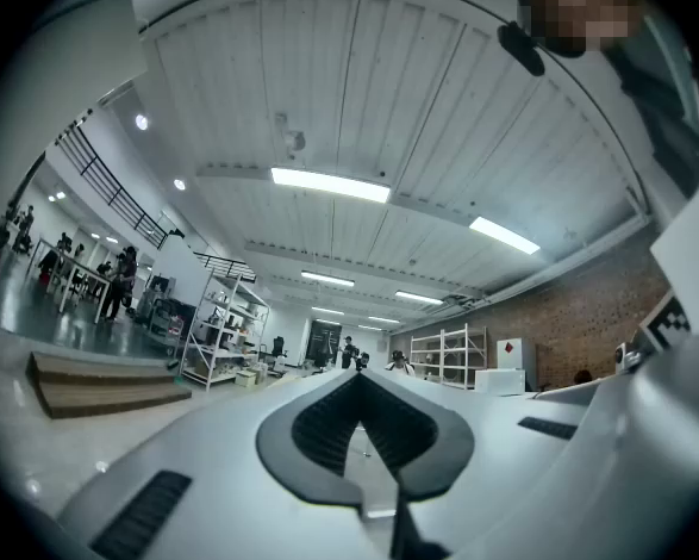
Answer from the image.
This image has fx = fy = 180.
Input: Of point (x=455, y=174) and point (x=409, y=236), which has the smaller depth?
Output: point (x=455, y=174)
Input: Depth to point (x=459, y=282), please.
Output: 3.9 meters
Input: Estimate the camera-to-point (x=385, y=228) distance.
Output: 2.7 meters
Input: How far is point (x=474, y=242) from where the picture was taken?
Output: 2.5 meters
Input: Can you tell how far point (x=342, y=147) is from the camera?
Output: 1.6 meters
